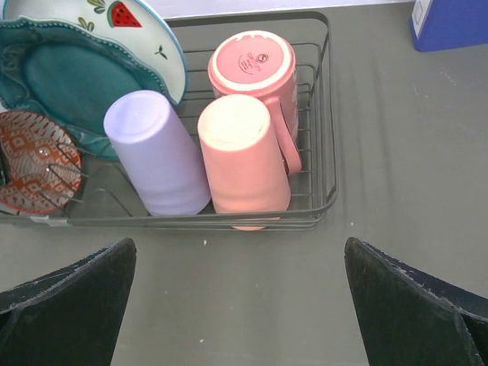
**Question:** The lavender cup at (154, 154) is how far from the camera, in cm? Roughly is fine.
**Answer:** 31 cm

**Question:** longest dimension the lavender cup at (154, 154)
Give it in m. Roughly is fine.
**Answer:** 0.14 m

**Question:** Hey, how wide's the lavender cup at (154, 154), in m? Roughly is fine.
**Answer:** 0.07 m

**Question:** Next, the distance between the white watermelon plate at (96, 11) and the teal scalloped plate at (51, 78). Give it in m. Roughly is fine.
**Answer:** 0.09 m

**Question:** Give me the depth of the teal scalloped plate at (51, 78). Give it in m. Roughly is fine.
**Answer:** 0.37 m

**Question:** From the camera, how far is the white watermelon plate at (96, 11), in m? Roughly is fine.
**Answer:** 0.37 m

